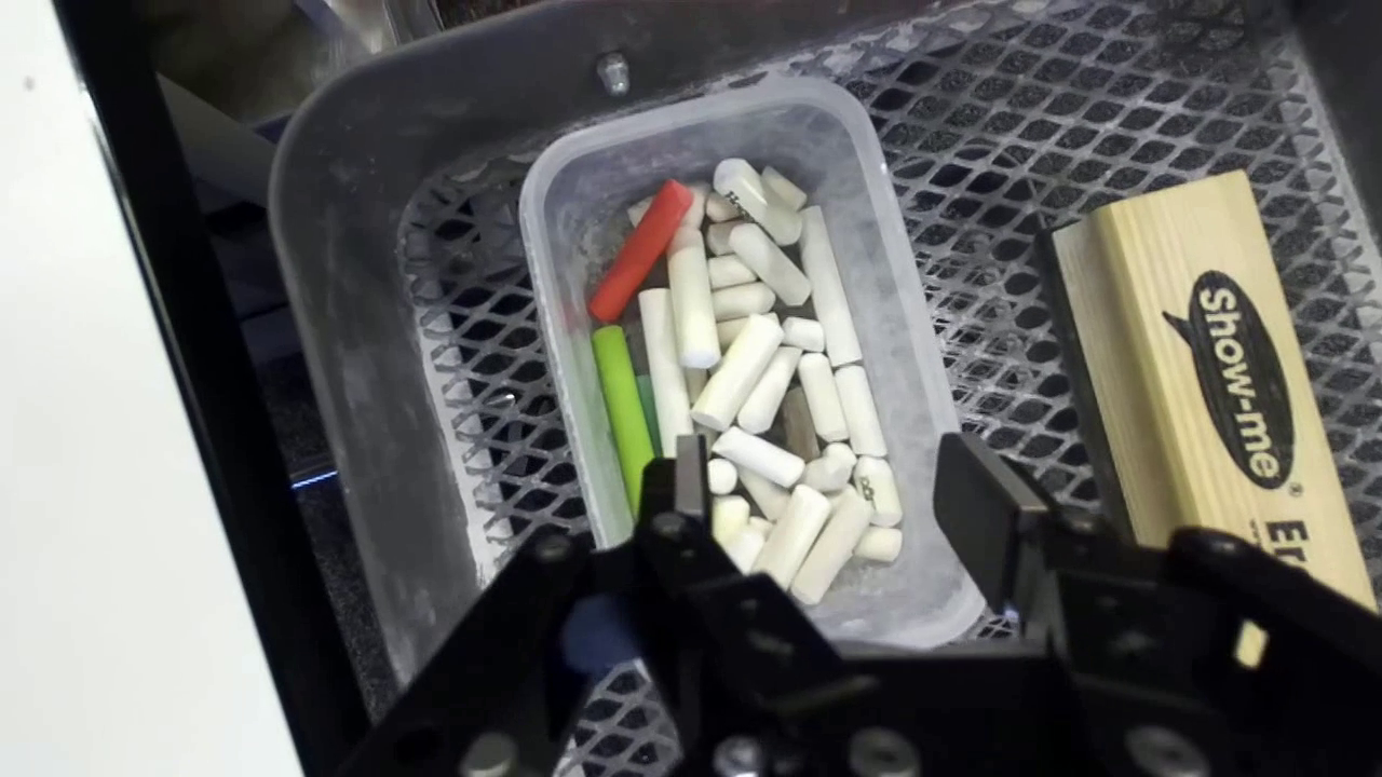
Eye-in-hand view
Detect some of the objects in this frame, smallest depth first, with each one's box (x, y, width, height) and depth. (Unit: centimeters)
- clear plastic container: [520, 79, 463, 569]; 19.1 cm
- white chalk: [714, 159, 88, 87]; 20.1 cm
- white chalk: [667, 227, 54, 142]; 20.1 cm
- white chalk: [691, 315, 92, 117]; 20.1 cm
- green chalk: [592, 326, 61, 190]; 20.3 cm
- white chalk: [753, 486, 77, 103]; 20.3 cm
- white chalk: [638, 288, 54, 168]; 20.5 cm
- white chalk: [736, 346, 66, 88]; 20.6 cm
- white chalk: [713, 427, 91, 61]; 20.7 cm
- white chalk: [789, 489, 84, 116]; 20.7 cm
- white chalk: [707, 459, 32, 36]; 20.7 cm
- red chalk: [588, 179, 106, 145]; 20.8 cm
- white chalk: [730, 223, 81, 83]; 20.8 cm
- white chalk: [737, 466, 53, 56]; 21.1 cm
- white chalk: [854, 526, 48, 37]; 21.2 cm
- white chalk: [854, 456, 49, 71]; 21.2 cm
- white chalk: [760, 166, 48, 46]; 21.3 cm
- white chalk: [797, 353, 51, 89]; 21.5 cm
- white chalk: [782, 316, 43, 36]; 21.5 cm
- white chalk: [800, 206, 62, 161]; 21.6 cm

